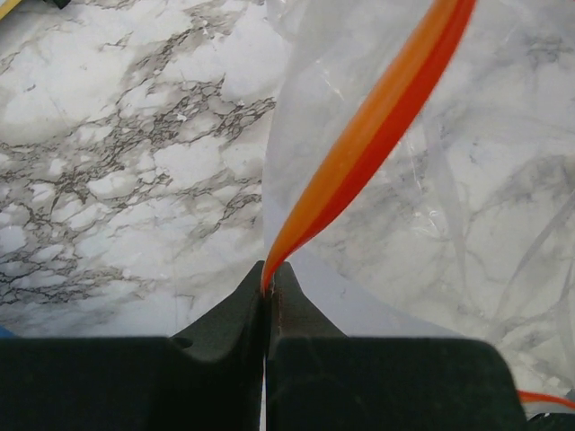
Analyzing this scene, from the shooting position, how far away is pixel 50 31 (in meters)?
0.340

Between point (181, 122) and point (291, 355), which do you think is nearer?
point (291, 355)

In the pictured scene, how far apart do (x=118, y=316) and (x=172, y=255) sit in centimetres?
6.6

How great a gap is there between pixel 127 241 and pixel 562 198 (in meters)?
0.431

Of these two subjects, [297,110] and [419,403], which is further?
[297,110]

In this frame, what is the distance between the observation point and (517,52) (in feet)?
1.362

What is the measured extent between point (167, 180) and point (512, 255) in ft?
1.114

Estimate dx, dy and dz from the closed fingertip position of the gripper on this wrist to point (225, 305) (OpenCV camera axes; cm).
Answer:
(-0.9, 0.2, -5.1)

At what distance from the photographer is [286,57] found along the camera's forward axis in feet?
1.221

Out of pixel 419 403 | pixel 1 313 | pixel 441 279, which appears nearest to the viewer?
pixel 419 403

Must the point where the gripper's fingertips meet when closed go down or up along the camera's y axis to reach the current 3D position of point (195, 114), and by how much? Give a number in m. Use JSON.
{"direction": "up", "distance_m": 0.111}

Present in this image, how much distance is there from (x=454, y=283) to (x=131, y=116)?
0.335m

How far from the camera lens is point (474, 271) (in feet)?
1.233

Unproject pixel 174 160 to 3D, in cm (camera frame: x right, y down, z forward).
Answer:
(-9.9, -4.9, 34.3)

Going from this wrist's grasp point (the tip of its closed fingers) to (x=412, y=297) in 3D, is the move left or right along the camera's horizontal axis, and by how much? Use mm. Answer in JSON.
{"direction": "right", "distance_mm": 124}

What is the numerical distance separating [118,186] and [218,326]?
0.286 metres

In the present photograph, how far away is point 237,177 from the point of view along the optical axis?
35.0cm

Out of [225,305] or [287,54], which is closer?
[225,305]

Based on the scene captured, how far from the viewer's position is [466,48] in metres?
0.406

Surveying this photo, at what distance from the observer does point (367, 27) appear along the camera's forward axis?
15.35 inches

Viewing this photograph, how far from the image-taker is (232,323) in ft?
0.279

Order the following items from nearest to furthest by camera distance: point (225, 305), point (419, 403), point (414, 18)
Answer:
point (419, 403) < point (225, 305) < point (414, 18)

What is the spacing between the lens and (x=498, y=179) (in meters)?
0.392

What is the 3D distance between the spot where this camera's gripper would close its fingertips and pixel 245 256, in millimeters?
197

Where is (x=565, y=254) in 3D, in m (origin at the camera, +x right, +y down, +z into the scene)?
(0.285, 0.040, 0.394)

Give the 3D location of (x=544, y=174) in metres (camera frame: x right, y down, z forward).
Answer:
(0.267, -0.043, 0.402)

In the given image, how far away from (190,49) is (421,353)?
378mm
